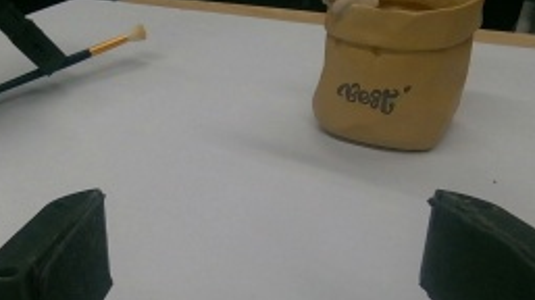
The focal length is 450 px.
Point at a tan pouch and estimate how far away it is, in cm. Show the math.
Position in the image: (388, 94)
Opposite edges: (325, 46), (467, 69)
Apparent size = √((467 − 325)² + (69 − 46)²) = 144 px
Actual size ≈ 7.3 cm
Distance = focal length × actual size / apparent size = 450 × 7.3 / 144 = 22.8 cm
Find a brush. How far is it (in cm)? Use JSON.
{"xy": [140, 34], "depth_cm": 43.8}
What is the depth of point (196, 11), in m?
0.524
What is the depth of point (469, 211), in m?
0.090
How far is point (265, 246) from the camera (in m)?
0.207
